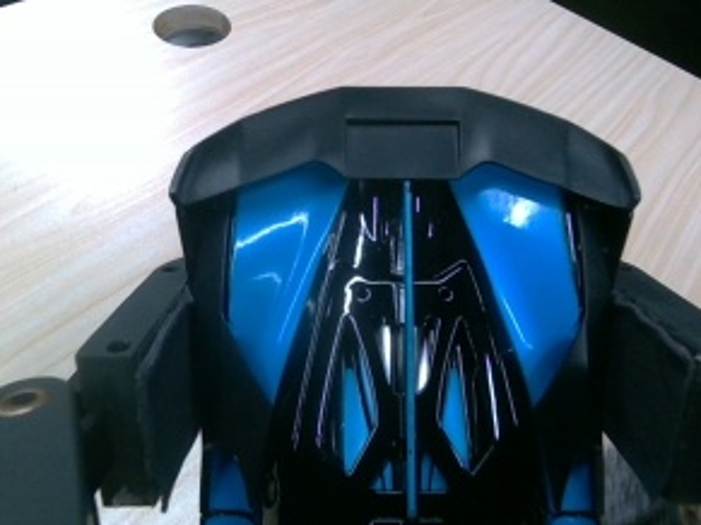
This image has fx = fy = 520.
Measured from the camera, the farther of point (x=666, y=90) and point (x=528, y=509) is point (x=666, y=90).
Measured from the camera, the farther of point (x=90, y=249) and point (x=237, y=61) is point (x=237, y=61).
Measured from the camera, point (x=386, y=345) is 7 cm away.
Point (x=475, y=458) lies at roughly 7 cm from the camera.
The Euclidean distance from point (x=237, y=61) to point (x=386, y=345) measures 29 cm.
From the lens, point (x=516, y=164) is about 7 cm away.
The estimated distance from point (x=666, y=90) to point (x=516, y=164) is 37 cm.
The distance of point (x=90, y=249) from point (x=528, y=509) is about 21 cm.
